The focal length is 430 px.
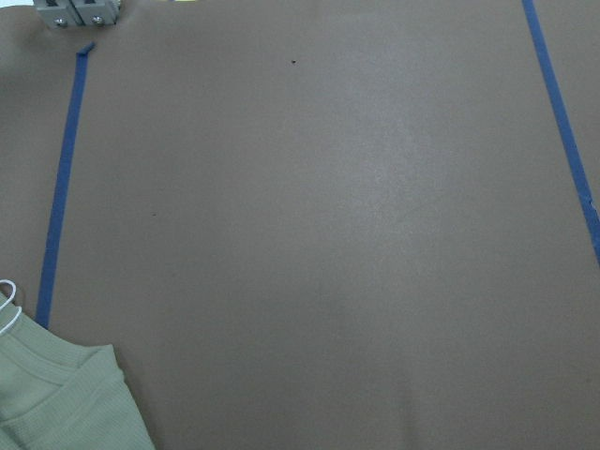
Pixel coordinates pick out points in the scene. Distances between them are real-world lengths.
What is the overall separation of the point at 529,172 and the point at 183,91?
28.7 cm

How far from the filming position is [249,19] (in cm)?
39.5

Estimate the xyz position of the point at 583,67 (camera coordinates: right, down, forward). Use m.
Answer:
(0.242, -0.134, 0.370)

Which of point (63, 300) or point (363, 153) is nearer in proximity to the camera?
point (63, 300)

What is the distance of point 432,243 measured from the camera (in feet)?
1.032

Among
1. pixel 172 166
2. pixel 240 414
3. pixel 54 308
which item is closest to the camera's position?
pixel 240 414

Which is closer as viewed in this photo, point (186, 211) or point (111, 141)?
point (186, 211)

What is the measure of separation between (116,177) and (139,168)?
1.8 cm

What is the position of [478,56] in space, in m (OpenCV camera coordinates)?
(0.154, -0.145, 0.376)

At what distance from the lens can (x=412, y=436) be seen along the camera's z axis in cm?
26.9

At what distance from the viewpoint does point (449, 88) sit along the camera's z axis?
0.364m

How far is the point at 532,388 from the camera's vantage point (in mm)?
278

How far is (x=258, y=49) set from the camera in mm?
382

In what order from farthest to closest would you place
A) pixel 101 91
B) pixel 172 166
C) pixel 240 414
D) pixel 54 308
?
pixel 101 91 > pixel 172 166 > pixel 54 308 > pixel 240 414

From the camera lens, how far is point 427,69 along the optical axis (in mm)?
371

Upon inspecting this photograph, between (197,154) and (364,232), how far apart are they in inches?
5.71

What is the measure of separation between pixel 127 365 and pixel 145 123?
19.0 cm

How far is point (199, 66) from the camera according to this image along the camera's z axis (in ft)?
1.237

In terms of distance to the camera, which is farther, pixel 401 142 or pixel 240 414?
pixel 401 142

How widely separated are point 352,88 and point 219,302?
20.7cm

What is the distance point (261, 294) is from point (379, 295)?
82mm

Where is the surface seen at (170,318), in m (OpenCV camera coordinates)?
(-0.090, 0.065, 0.297)

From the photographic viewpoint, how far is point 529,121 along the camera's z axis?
0.351 metres
